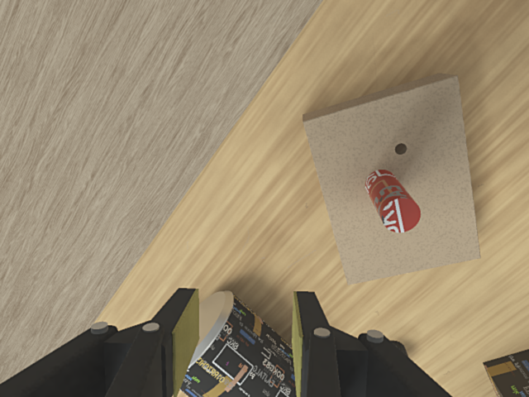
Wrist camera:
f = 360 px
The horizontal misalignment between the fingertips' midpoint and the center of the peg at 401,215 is 7 cm.
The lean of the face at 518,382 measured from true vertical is 0 degrees.
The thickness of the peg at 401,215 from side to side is 2 cm.
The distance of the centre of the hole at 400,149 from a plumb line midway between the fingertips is 9 cm.
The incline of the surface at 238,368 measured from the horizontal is 39 degrees.
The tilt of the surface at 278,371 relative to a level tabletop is 64 degrees.
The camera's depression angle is 68 degrees.
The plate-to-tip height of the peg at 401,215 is 5 cm.
